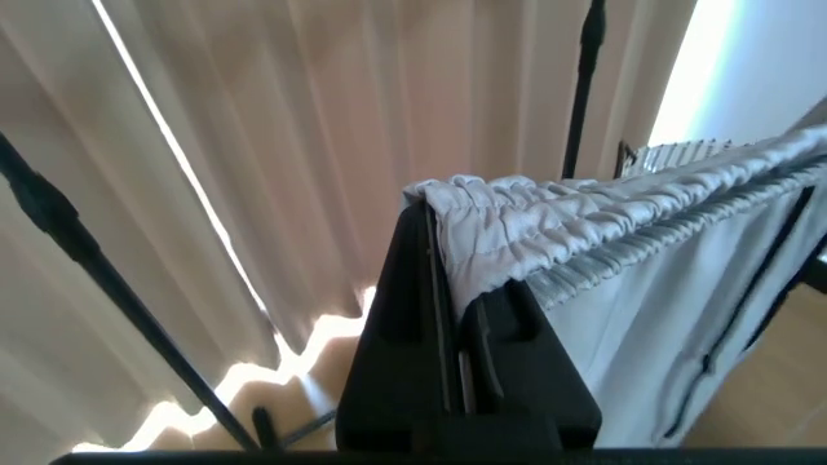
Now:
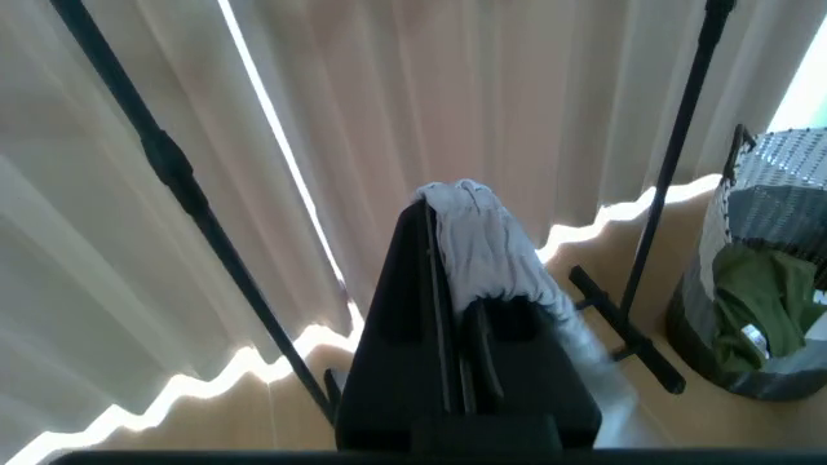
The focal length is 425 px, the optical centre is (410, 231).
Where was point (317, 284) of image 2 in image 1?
[239, 323]
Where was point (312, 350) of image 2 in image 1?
[238, 391]
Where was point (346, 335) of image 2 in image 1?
[275, 367]
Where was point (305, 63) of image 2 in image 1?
[209, 97]
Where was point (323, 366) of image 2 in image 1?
[252, 405]
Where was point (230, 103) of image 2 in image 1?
[127, 140]
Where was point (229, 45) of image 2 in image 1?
[122, 80]
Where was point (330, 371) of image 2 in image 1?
[260, 409]
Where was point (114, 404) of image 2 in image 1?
out of view
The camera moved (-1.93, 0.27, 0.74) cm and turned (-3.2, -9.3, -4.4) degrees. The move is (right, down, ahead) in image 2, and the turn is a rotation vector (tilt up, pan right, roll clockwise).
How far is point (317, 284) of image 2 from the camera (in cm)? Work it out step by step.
Match in image 1: (239, 323)
Lens distortion: small
Corrected for the turn = (239, 323) rotated by (3.2, 9.3, 4.4) degrees = (311, 284)
Shift in x = 311 - 317 = -6 px, too small to triangulate
Depth ≈ 106.2 cm
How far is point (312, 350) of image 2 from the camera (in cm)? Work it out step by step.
Match in image 1: (238, 391)
Lens distortion: small
Corrected for the turn = (238, 391) rotated by (3.2, 9.3, 4.4) degrees = (306, 347)
Shift in x = 306 - 312 = -6 px, too small to triangulate
Depth ≈ 119.2 cm
